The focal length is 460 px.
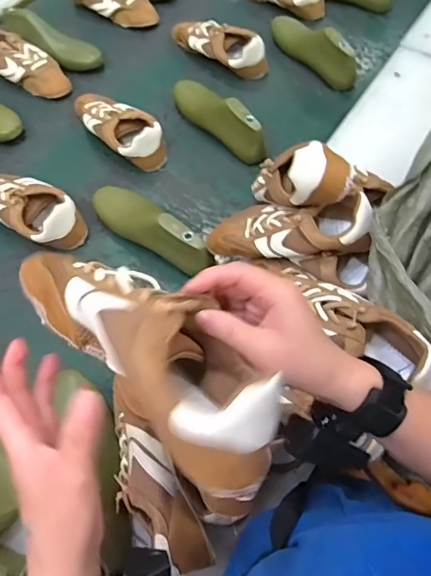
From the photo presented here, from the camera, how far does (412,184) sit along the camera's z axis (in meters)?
0.621

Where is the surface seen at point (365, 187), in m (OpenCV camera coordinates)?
(0.227, -0.152, 0.698)

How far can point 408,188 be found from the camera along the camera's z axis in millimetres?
621

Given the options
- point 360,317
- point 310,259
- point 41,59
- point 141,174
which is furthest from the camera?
point 41,59

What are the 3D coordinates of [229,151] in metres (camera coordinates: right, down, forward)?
(0.027, -0.263, 0.886)

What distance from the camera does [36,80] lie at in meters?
0.943

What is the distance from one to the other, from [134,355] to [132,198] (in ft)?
1.740

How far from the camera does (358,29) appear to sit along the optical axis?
1.074m

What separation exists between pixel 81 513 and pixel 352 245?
1.579 feet

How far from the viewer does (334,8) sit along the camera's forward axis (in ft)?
3.581

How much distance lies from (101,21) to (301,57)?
1.639ft

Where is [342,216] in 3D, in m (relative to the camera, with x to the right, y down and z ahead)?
(0.189, -0.106, 0.688)

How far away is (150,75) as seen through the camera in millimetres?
1011

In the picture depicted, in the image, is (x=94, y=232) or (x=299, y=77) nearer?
(x=94, y=232)

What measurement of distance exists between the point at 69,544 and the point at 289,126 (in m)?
0.833

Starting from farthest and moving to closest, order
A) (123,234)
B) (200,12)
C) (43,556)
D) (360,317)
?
1. (200,12)
2. (123,234)
3. (360,317)
4. (43,556)

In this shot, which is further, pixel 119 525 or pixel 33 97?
pixel 33 97

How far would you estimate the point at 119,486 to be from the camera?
527mm

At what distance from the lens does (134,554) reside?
0.540 meters

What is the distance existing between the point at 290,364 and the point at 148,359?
101 mm

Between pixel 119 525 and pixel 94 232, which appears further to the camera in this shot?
pixel 94 232

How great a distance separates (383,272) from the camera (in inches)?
23.19

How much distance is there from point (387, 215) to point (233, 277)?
14.66 inches
